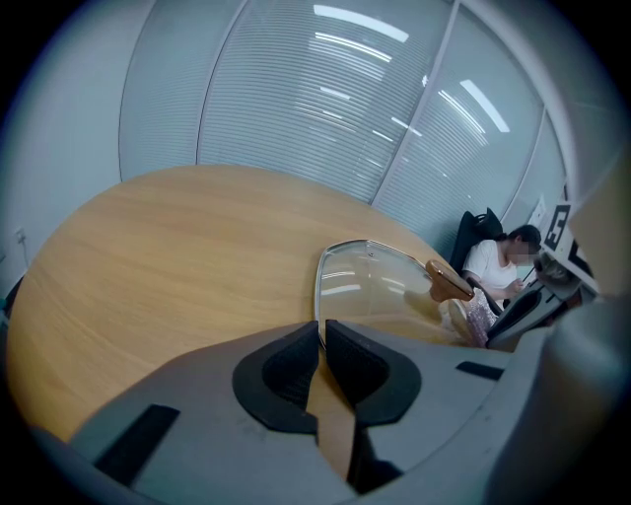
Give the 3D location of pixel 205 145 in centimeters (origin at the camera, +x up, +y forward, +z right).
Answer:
(59.0, 60.4, -62.6)

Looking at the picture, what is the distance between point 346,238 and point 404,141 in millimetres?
671

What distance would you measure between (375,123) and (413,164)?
10.78 inches

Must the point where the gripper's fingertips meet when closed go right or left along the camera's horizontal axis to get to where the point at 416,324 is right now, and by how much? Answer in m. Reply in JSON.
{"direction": "right", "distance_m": 0.114}

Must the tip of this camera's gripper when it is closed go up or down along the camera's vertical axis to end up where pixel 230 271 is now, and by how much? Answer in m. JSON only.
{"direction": "up", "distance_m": 0.033}

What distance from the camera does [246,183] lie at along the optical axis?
0.364 m

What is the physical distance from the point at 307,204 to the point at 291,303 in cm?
29.2

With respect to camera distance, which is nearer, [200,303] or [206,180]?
[200,303]

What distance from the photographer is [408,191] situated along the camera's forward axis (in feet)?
2.265

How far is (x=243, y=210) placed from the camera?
0.787ft

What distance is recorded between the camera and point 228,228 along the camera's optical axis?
18.7cm

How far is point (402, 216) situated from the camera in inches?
30.30

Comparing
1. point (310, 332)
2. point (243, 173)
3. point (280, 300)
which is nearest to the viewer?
point (310, 332)

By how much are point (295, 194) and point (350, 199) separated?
30.4 cm

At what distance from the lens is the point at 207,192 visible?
25.3cm

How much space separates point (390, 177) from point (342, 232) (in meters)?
0.581

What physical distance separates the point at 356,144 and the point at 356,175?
148 millimetres

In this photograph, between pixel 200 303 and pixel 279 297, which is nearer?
pixel 200 303

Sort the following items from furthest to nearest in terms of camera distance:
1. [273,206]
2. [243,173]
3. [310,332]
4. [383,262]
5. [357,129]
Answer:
[357,129]
[243,173]
[273,206]
[383,262]
[310,332]

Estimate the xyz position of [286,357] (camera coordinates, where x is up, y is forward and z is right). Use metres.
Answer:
(-0.055, 0.066, -0.016)

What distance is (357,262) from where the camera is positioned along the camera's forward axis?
0.222m

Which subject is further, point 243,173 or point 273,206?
point 243,173

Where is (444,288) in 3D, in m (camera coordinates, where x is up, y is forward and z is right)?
(-0.041, 0.132, 0.139)

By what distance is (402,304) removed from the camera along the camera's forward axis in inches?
6.80

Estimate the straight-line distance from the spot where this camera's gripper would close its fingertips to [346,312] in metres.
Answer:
0.041

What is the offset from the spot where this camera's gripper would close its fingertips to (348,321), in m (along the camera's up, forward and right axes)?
(-0.017, 0.029, 0.023)

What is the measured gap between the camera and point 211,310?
99 mm
